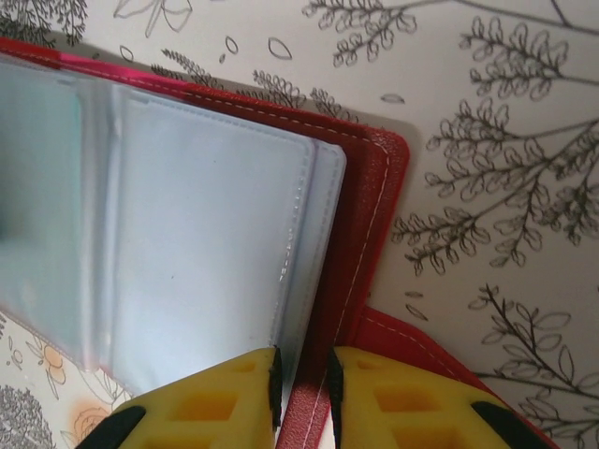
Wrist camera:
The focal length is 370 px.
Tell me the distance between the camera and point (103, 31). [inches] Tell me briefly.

4.1 in.

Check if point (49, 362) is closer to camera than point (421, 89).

no

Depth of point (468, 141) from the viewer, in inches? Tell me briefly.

Roughly 2.9 in.

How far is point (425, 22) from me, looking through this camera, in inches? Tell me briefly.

Around 2.9 in.

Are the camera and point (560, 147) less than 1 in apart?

no

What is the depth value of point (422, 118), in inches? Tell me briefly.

3.0 in from the camera.

